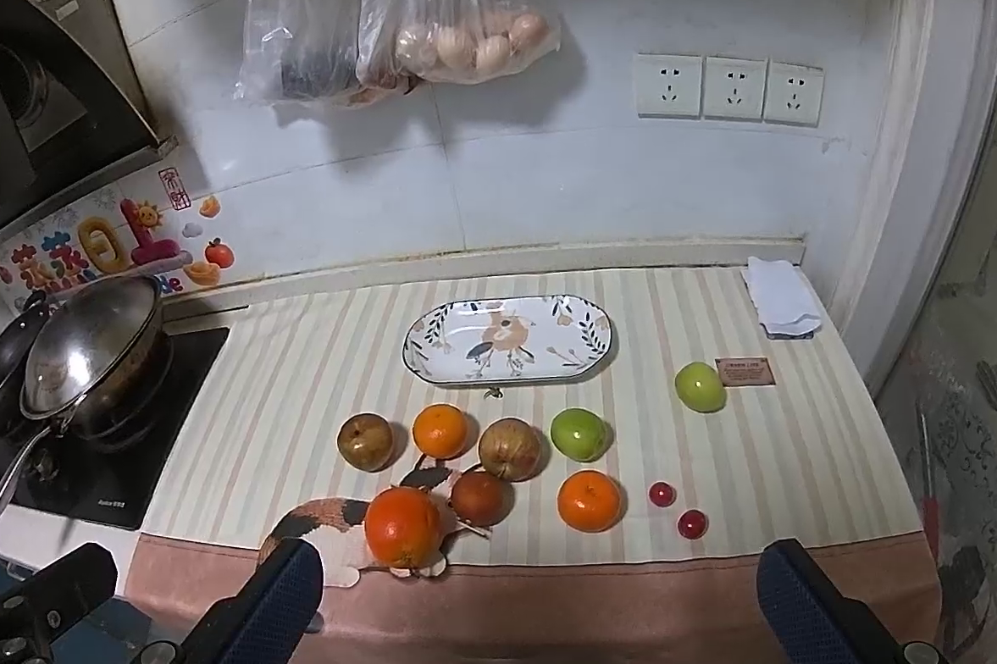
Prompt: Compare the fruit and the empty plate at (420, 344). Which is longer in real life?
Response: empty plate

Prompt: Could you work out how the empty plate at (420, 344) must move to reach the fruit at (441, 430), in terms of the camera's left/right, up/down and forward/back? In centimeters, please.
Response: 5.4 to the right, then 10.8 down, then 12.9 back

